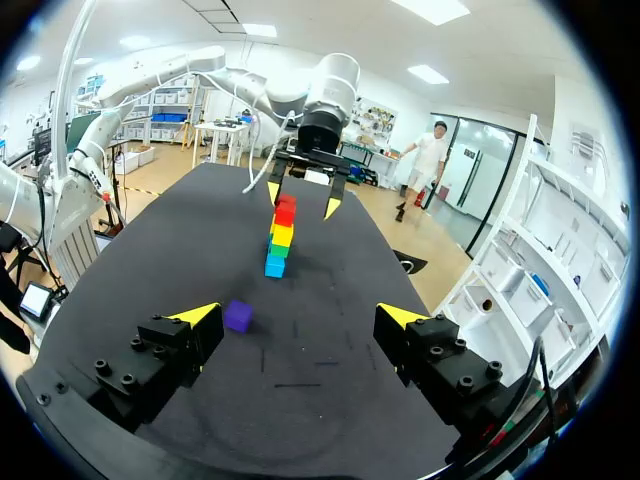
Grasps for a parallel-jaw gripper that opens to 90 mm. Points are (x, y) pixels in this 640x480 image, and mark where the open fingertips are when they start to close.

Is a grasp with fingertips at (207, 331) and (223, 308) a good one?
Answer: No

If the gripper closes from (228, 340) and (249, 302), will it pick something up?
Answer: Yes

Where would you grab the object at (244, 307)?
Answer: [[221, 313], [257, 326]]

